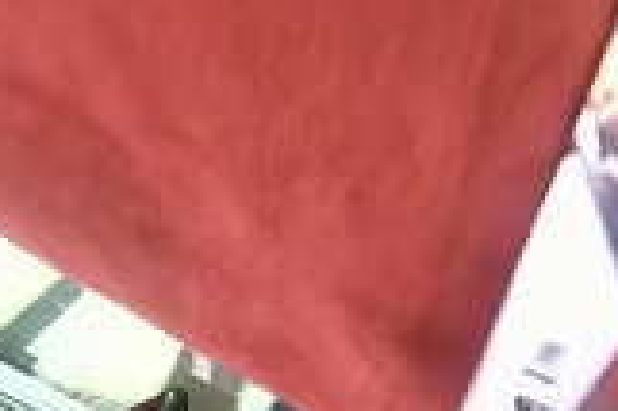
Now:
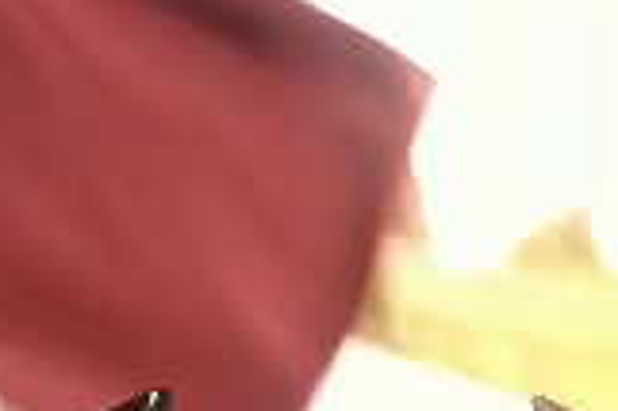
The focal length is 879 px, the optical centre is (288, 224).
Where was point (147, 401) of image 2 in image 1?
on the gripper
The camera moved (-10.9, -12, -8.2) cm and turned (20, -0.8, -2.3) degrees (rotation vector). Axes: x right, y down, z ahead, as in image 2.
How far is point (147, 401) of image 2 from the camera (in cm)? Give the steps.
Same point in image 1: it moves with the camera, so can't triangulate
Depth ~ 18.4 cm
